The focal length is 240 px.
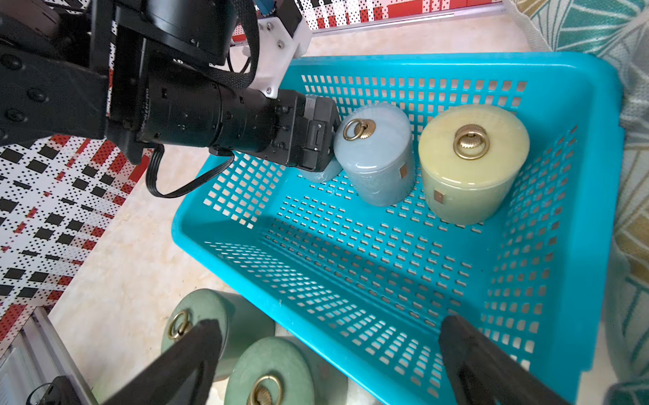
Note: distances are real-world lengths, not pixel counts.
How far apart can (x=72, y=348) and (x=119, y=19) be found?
54.7 centimetres

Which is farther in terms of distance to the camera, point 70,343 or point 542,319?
point 70,343

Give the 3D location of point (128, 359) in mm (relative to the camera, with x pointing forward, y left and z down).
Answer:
(360, 294, 221)

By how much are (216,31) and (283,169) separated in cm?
23.6

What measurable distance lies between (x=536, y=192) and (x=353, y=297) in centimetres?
19.1

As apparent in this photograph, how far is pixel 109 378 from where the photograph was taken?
35.8 centimetres

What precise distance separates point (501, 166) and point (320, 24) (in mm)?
552

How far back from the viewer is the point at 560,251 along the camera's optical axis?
5.63 inches

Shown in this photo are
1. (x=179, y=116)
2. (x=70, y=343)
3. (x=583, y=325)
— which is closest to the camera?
(x=583, y=325)

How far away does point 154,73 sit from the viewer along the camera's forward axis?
15.1 centimetres

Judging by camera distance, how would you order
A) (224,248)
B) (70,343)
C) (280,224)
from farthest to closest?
(70,343) > (280,224) > (224,248)

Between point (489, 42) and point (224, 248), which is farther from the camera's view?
point (489, 42)

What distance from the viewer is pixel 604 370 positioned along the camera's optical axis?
7.16 inches

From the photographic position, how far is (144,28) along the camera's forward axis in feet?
0.453

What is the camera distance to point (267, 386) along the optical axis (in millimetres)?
181

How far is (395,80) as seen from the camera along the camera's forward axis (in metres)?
0.263

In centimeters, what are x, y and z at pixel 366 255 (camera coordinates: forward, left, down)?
(28.7, -5.0, 6.0)

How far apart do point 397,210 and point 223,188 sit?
229mm

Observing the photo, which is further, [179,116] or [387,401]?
[179,116]

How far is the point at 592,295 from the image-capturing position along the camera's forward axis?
0.125 metres

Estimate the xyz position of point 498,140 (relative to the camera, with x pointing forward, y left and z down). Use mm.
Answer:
(191, -141, -47)

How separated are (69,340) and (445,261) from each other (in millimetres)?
634

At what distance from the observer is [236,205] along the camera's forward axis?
33.6 cm
